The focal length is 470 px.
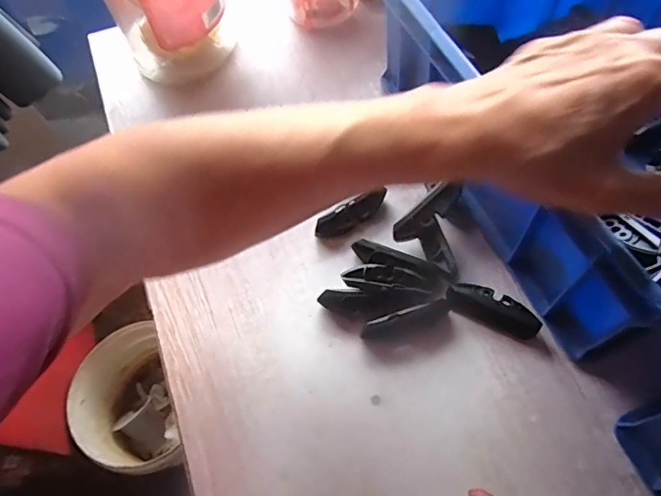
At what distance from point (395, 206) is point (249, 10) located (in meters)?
0.312

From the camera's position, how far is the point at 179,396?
1.171 ft

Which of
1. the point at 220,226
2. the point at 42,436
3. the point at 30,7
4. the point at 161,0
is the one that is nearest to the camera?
the point at 220,226

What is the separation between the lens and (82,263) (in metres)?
0.233

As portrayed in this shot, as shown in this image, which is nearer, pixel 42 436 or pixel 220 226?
pixel 220 226

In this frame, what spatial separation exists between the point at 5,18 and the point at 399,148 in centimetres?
64.5

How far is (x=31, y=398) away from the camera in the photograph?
817mm

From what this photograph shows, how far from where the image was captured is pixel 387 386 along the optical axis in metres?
0.350

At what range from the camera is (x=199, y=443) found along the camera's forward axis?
34.2cm

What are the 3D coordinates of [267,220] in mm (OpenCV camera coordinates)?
(-37, -16, 284)

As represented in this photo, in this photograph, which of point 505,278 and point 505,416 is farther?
point 505,278

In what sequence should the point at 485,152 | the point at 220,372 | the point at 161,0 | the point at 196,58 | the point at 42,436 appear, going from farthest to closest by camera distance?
the point at 42,436, the point at 196,58, the point at 161,0, the point at 220,372, the point at 485,152

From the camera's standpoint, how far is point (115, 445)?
3.243 feet

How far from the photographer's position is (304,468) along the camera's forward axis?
0.329 meters

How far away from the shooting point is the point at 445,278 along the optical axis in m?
0.371

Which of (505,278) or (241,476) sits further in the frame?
(505,278)

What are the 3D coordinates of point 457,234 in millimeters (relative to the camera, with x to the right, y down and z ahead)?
(109, -12, 403)

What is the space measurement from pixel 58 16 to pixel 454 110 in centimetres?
108.4

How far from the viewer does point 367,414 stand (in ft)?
1.124

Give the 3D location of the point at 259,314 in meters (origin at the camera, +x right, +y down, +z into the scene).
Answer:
(-0.057, 0.053, 0.385)

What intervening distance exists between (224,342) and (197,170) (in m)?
0.176

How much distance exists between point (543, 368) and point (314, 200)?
0.221 metres

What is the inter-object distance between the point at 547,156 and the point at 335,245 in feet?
0.730
